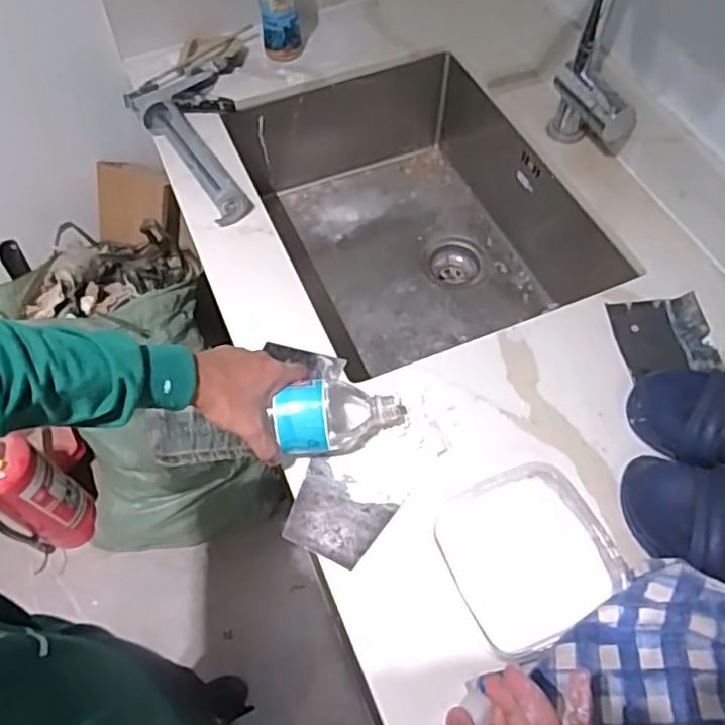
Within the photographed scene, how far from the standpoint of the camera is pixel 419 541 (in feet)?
2.145

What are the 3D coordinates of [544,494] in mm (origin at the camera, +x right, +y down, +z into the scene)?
(183, 133, 659)

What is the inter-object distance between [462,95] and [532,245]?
0.305 m

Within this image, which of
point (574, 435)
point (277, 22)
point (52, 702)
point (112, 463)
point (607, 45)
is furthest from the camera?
point (112, 463)

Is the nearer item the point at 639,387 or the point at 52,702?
the point at 52,702

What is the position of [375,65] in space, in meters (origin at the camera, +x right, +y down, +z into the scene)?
(0.019, -0.490, 1.068)

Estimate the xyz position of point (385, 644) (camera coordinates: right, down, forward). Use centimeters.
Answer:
(2.0, 26.2, 60.1)

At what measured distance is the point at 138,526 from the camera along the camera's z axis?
4.525 feet

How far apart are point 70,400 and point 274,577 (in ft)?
3.428

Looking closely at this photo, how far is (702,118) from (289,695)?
1.280 meters

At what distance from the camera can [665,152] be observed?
844 mm

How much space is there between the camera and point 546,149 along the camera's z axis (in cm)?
96.7

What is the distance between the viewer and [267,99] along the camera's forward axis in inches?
40.07

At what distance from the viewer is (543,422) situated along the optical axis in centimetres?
71.7

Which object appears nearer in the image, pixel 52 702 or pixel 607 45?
pixel 52 702

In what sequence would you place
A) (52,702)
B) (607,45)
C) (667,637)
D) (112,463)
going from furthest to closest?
(112,463) → (607,45) → (667,637) → (52,702)

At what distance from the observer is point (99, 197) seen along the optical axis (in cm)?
123.9

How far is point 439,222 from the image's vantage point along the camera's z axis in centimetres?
117.0

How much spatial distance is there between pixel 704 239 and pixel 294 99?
2.098 feet

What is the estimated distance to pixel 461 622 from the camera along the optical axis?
0.606 meters

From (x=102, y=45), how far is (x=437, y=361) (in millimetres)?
780

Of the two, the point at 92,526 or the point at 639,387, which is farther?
the point at 92,526

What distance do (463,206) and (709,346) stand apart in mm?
542
